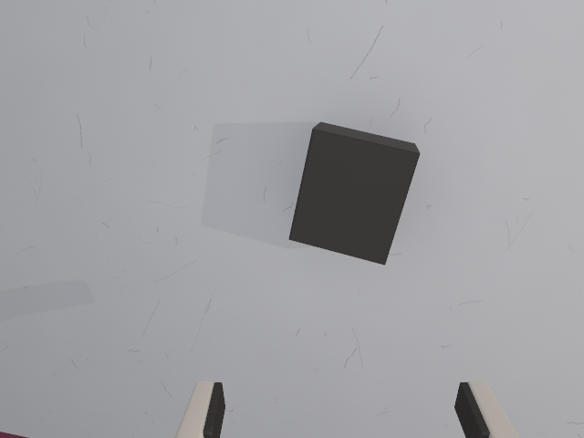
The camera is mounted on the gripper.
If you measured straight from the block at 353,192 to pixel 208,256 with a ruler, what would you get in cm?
9.8 cm.

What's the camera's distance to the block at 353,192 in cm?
17.4 cm.

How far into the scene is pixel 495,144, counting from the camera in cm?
18.3 cm.

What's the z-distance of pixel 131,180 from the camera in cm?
22.5 cm.

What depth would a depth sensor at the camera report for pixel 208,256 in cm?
23.1 cm.

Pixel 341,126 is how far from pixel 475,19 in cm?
6.9 cm.

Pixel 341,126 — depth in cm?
19.4 cm.

